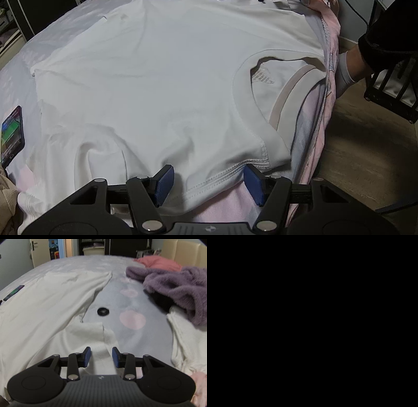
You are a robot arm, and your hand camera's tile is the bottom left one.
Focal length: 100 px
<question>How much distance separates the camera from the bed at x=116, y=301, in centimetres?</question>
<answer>29.8</answer>
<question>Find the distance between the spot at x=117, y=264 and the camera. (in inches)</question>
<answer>28.3</answer>
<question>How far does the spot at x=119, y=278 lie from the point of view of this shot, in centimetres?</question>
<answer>45.2</answer>
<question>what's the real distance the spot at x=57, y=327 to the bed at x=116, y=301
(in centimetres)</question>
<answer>19.2</answer>
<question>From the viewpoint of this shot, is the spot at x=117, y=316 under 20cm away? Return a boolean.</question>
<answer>false</answer>
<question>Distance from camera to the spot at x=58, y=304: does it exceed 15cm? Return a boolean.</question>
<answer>true</answer>
